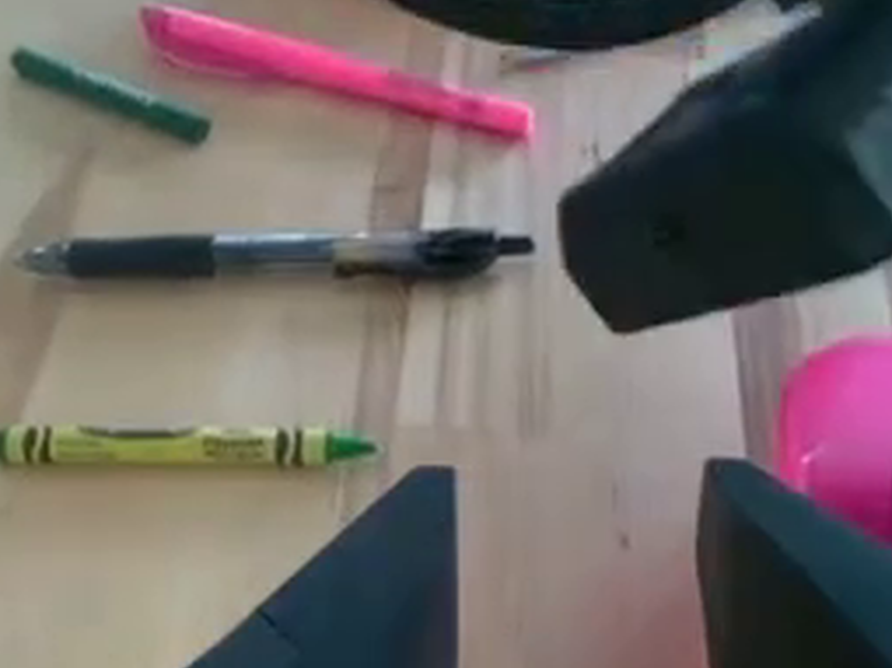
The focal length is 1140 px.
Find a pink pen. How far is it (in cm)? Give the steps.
Pixel: (201, 43)
Opposite edges: (144, 30), (531, 114)
Size in pixels = √((531 - 144)² + (114 - 30)²) = 396 px
Real size ≈ 13.0 cm
Distance from the camera = focal length · real size / size in pixels = 1140 · 13.0 / 396 = 37.4 cm
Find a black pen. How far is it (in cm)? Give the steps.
Pixel: (439, 253)
Opposite edges: (26, 253), (529, 253)
Size in pixels = 529 - 26 = 503 px
Real size ≈ 13.8 cm
Distance from the camera = focal length · real size / size in pixels = 1140 · 13.8 / 503 = 31.3 cm
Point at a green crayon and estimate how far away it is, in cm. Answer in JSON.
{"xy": [75, 82], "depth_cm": 35.6}
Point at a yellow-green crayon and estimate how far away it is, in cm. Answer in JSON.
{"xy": [29, 445], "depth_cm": 27.2}
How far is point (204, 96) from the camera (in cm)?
36.0
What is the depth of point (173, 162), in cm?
34.1
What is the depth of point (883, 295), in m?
0.31
